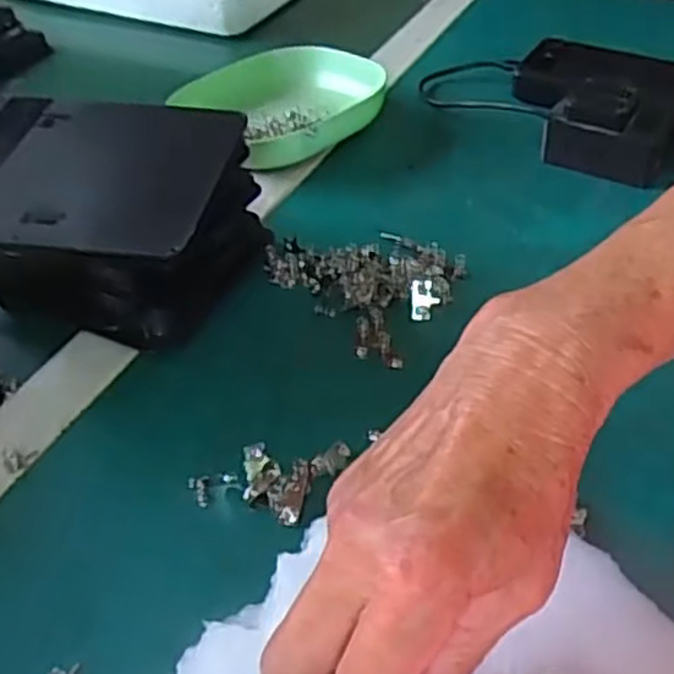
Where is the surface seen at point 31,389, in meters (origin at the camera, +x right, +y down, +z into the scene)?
(-0.147, 0.026, 0.417)

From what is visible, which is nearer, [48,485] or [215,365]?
[48,485]

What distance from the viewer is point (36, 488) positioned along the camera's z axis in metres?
0.374

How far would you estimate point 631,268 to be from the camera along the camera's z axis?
0.265 meters

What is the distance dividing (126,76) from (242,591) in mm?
587

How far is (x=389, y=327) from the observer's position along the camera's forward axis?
0.436 m

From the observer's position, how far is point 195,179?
15.72 inches

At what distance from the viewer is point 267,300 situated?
1.507ft

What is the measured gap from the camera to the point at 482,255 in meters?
0.474

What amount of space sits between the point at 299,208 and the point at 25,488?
0.239m

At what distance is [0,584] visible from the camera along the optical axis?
1.115ft

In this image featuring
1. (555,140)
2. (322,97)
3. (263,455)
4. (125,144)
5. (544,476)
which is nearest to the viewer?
(544,476)

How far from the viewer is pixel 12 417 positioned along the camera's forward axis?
40.3 cm

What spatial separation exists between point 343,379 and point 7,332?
0.623 ft

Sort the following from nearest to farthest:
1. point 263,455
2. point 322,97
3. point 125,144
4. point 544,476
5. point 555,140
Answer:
point 544,476
point 263,455
point 125,144
point 555,140
point 322,97

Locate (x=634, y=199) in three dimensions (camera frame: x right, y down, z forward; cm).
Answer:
(18.9, -8.7, 50.6)

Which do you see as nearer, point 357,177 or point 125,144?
point 125,144

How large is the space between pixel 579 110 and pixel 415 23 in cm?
25.6

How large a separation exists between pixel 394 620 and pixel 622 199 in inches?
14.67

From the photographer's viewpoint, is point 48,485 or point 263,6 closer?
point 48,485

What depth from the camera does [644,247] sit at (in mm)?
270

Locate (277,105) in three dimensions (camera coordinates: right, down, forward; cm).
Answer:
(-4.6, -18.1, 64.9)

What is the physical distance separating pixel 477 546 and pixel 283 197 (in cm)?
35.6
